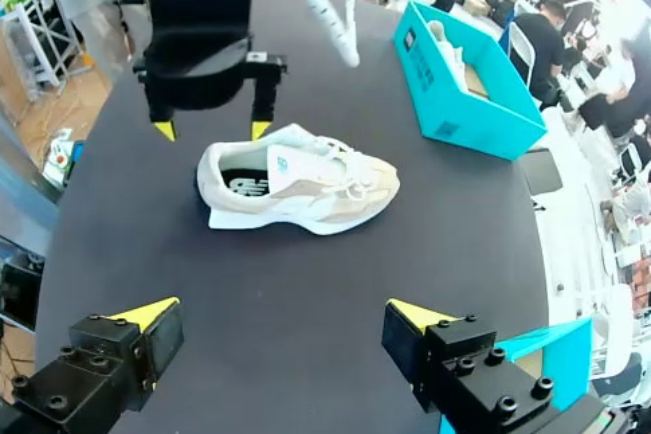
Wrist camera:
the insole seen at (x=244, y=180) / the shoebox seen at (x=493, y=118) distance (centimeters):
48.1
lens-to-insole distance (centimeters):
37.7
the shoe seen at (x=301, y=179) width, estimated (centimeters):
12.2
